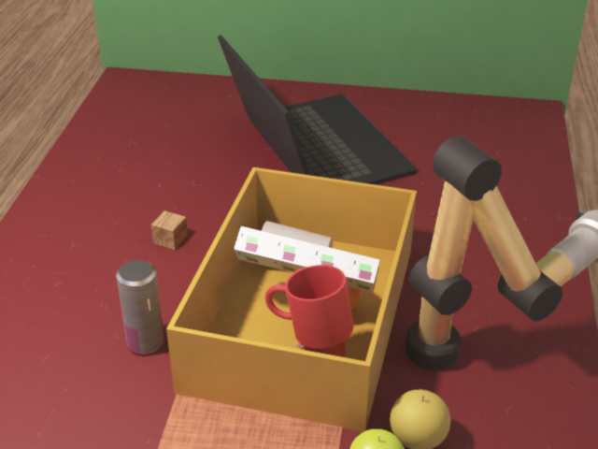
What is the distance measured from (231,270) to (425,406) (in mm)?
402

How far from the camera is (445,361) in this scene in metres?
1.248

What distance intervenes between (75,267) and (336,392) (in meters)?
0.514

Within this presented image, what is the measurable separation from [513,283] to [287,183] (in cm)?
41.9

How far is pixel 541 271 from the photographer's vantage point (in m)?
1.197

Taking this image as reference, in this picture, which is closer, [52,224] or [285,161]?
[52,224]

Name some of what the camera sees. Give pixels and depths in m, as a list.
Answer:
- laptop [319, 131]: 1.738 m
- box [305, 256]: 1.259 m

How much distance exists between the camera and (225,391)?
1194 mm

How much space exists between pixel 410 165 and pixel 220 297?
483mm

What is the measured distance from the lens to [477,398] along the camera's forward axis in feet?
4.000

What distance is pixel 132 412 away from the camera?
1199 mm

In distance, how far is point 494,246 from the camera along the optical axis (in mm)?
1147

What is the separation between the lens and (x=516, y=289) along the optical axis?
1.182 meters

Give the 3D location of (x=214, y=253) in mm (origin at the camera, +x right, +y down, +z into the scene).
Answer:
(-119, 40, 1284)

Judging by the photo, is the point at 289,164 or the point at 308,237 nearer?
the point at 308,237

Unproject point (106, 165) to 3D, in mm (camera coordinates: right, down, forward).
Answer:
(-350, -108, 1667)

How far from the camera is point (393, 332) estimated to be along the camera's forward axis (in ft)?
4.327

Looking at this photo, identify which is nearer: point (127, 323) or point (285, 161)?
point (127, 323)
